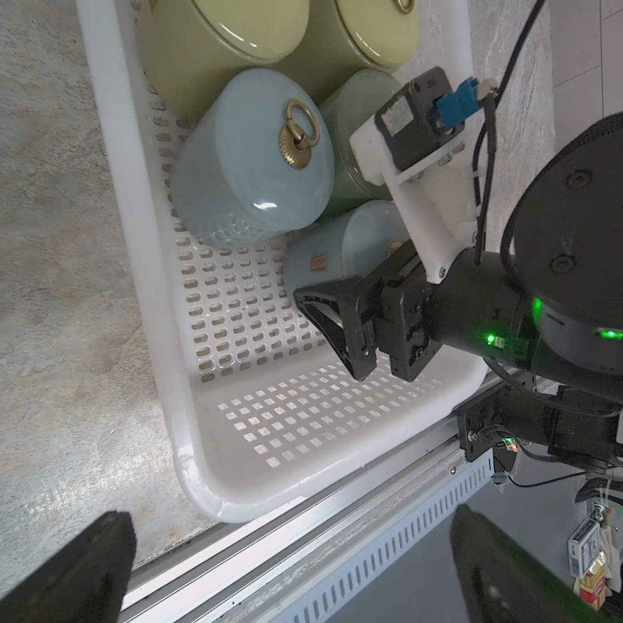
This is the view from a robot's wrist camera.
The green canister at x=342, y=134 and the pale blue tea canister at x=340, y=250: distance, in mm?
68
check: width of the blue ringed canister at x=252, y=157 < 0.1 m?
Yes.
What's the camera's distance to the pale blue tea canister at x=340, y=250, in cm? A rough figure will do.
24
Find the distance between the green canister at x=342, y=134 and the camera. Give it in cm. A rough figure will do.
22
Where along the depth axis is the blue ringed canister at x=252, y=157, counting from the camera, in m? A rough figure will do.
0.18
